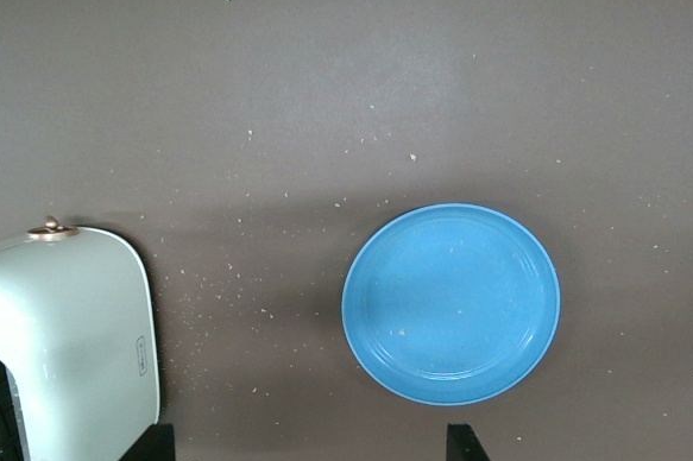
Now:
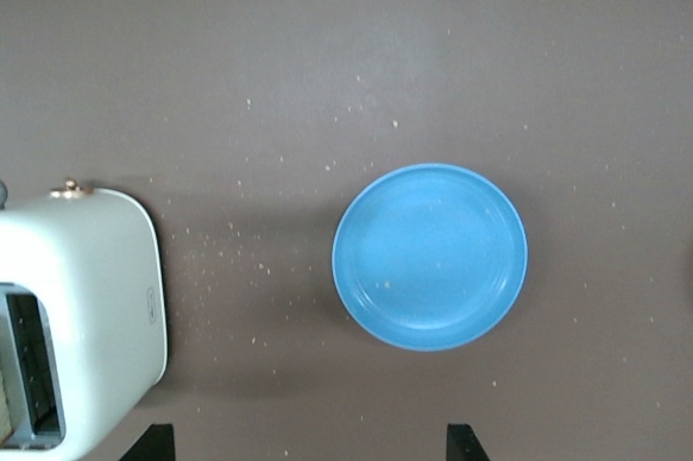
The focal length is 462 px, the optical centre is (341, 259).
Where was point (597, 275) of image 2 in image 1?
[635, 322]
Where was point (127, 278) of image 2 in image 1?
[113, 331]
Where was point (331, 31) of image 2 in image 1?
[341, 54]
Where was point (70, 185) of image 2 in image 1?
[51, 226]
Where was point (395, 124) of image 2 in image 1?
[412, 157]
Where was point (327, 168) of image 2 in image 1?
[337, 205]
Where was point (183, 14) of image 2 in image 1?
[178, 36]
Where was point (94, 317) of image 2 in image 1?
[72, 384]
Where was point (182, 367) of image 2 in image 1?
[177, 418]
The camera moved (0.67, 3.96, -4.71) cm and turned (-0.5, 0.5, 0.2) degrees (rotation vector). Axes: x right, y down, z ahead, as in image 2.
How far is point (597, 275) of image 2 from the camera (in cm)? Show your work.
In image 1: (635, 322)
Lens distortion: small
Corrected for the turn = (635, 322) rotated by (0.5, -0.5, -0.2) degrees = (629, 317)
Shift in y = 317 - 275 = 42 px
Pixels from centre = 317 - 259 = 58 px
Depth = (focal length * move down - pixels from centre * move ahead) / shift = (462 * 3.96 - 58 * (-4.71)) / 42 = (1829.52 - (-273.18)) / 42 = 2102.7 / 42 = 50.1 cm
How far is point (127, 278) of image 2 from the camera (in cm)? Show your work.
In image 1: (113, 331)
Lens distortion: small
Corrected for the turn = (113, 331) rotated by (0.5, -0.5, -0.2) degrees = (109, 328)
Shift in y = 328 - 278 = 50 px
Pixels from centre = 328 - 259 = 69 px
Depth = (focal length * move down - pixels from centre * move ahead) / shift = (462 * 3.96 - 69 * (-4.71)) / 50 = (1829.52 - (-324.99)) / 50 = 2154.51 / 50 = 43.1 cm
